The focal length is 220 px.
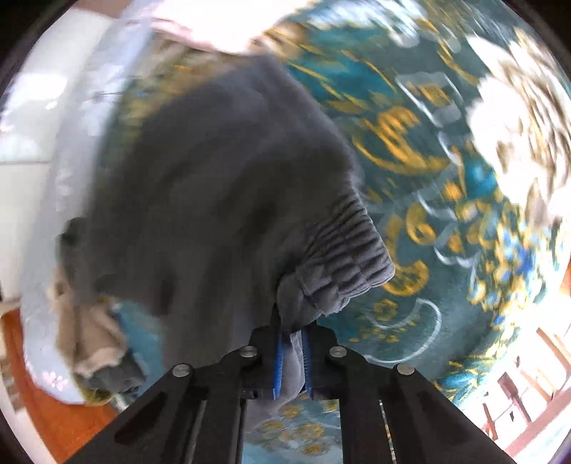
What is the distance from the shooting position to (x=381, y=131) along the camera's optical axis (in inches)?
6.24

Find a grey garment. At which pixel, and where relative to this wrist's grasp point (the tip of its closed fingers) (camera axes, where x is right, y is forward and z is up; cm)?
[221, 199], offset (-4.8, 2.1, 7.2)

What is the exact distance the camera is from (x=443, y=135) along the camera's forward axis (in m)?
0.139

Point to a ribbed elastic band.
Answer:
(352, 260)

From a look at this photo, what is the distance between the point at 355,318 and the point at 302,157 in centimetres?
14.5

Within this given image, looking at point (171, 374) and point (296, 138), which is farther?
point (296, 138)

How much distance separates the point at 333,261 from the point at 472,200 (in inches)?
5.91

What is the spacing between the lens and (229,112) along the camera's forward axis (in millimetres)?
148

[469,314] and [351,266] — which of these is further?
[469,314]

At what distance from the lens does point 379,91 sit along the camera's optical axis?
5.95 inches

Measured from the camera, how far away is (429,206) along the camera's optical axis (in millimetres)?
155

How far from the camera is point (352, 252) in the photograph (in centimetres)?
10.6

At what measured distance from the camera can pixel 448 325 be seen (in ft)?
0.518

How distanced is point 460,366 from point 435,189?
183 mm

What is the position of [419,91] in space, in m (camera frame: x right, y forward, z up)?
(0.123, 0.137, 0.147)

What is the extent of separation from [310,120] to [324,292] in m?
0.121

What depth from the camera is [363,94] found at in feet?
0.516

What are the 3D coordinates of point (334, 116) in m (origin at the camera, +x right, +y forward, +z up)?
(0.043, 0.170, 0.121)

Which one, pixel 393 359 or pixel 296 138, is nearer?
pixel 296 138
